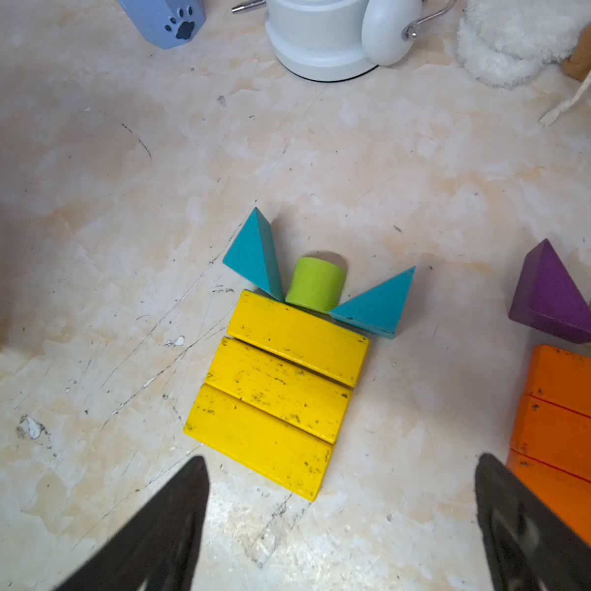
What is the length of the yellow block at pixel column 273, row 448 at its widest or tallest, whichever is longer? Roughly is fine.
9 cm

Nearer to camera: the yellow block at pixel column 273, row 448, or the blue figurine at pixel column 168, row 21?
the yellow block

